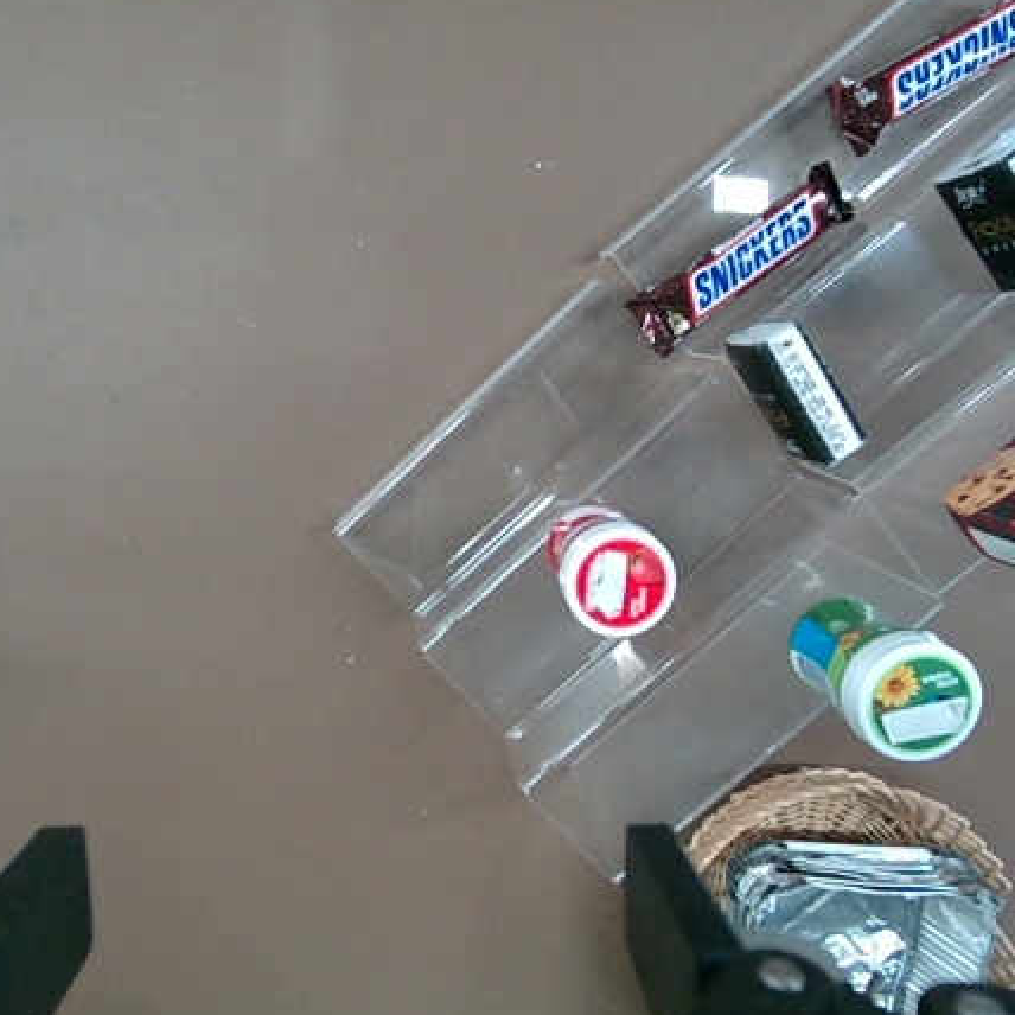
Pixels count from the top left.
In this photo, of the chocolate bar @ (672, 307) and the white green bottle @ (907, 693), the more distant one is the chocolate bar.
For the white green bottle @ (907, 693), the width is 0.048 m.
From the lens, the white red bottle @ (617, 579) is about 0.412 m away.
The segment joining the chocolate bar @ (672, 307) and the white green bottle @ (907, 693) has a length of 0.239 m.
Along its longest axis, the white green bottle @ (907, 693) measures 0.081 m.
